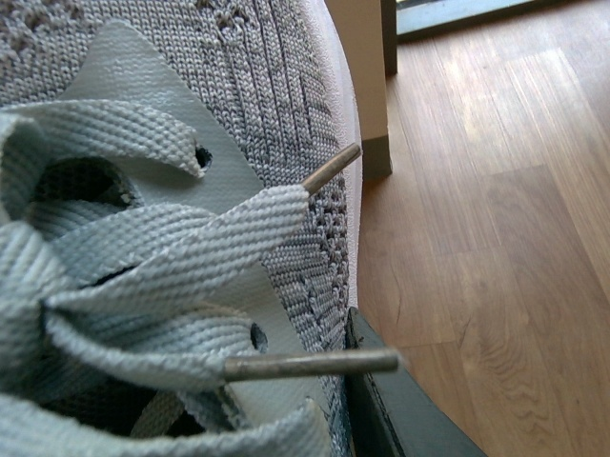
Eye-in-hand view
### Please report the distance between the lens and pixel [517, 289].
62.0 centimetres

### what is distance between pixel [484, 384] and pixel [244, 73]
63.9 centimetres

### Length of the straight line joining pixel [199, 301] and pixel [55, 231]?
2.8 centimetres

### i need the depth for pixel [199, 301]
6.4 centimetres

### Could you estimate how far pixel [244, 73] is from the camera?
8.2 centimetres

